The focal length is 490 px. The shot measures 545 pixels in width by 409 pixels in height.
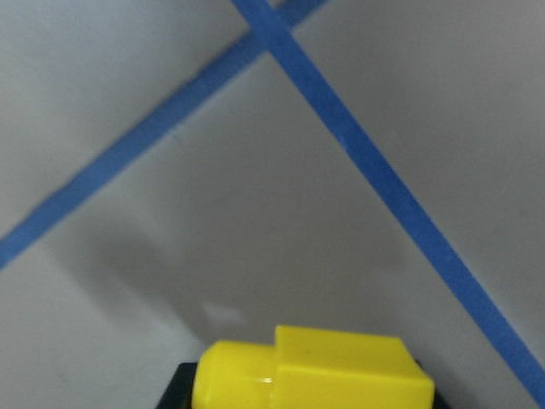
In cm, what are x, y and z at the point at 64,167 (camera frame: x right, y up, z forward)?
(-7.8, 1.4, 18.3)

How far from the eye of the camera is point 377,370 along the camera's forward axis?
0.401 ft

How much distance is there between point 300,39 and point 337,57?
1.5 cm

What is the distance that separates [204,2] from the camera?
179mm

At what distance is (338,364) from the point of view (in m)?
0.123

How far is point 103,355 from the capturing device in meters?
0.190

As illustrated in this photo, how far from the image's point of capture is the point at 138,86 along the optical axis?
0.181 meters

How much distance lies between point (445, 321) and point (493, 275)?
2.5cm

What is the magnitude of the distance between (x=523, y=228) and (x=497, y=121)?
0.041 metres

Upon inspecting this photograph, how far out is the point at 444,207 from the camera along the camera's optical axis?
0.185 meters

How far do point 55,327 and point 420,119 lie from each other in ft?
0.523

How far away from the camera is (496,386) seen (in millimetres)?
191

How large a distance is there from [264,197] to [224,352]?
0.068 meters

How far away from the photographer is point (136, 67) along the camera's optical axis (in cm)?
18.0

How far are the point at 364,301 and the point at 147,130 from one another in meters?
0.104

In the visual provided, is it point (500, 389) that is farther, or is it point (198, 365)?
point (500, 389)

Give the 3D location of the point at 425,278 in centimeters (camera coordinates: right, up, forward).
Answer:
(5.8, -2.8, 18.8)

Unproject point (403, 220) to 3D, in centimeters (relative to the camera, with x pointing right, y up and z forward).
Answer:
(4.9, -0.6, 18.6)

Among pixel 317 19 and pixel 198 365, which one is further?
pixel 317 19

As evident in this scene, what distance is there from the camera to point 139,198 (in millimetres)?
185
